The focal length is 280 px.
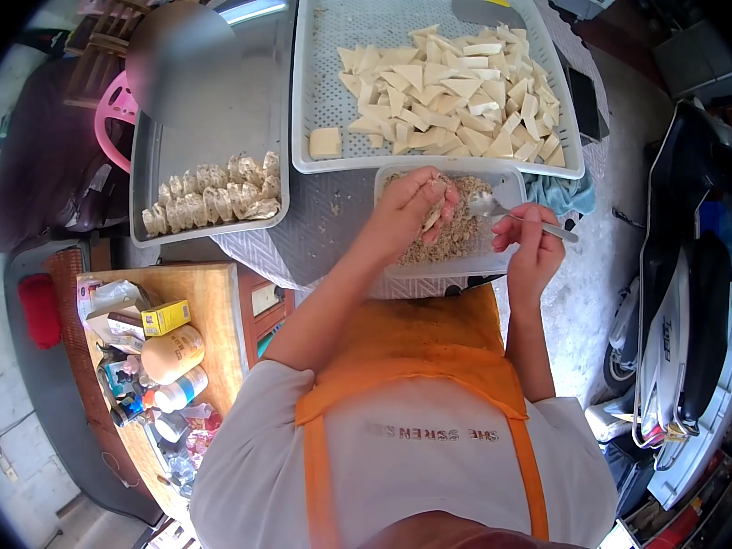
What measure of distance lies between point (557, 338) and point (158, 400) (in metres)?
1.517

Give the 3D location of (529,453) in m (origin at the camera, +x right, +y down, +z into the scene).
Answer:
(0.136, 0.147, 0.168)

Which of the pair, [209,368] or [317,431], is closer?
[317,431]

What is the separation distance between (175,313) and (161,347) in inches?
3.63

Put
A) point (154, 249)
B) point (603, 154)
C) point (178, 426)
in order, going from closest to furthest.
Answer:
point (603, 154)
point (178, 426)
point (154, 249)

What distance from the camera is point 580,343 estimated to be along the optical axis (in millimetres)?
1086

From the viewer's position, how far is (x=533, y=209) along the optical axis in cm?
25.3

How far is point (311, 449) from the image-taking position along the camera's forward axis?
180 millimetres

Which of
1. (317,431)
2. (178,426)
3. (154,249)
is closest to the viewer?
(317,431)

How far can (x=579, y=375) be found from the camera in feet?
3.611

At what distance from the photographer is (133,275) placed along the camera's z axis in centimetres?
58.5

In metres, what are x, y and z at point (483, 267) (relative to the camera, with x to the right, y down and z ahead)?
(0.186, -0.012, 0.418)

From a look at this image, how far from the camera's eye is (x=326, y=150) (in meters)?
0.382

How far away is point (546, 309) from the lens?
108.2 centimetres

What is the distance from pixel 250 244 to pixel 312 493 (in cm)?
37.6

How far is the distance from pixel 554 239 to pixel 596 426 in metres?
1.455

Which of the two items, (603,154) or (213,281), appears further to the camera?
(213,281)

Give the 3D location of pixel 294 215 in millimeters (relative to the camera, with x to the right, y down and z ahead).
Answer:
(-110, -92, 419)

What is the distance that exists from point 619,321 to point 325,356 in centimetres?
135.2

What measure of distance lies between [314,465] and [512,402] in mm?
187

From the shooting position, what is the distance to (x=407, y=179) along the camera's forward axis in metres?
0.275

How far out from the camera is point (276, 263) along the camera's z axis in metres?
0.431
